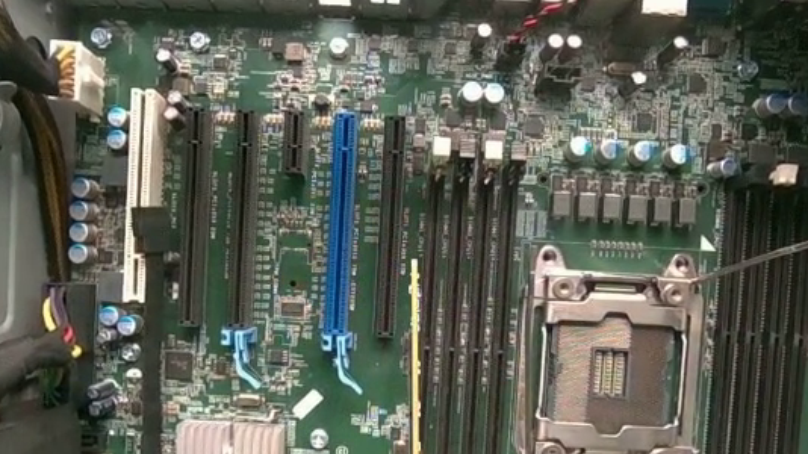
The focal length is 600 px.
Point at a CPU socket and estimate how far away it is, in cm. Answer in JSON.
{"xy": [609, 363], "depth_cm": 25.1}
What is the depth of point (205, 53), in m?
0.249
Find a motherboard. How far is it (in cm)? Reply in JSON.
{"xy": [557, 176], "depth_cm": 24.9}
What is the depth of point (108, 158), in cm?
24.6
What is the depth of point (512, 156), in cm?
23.0
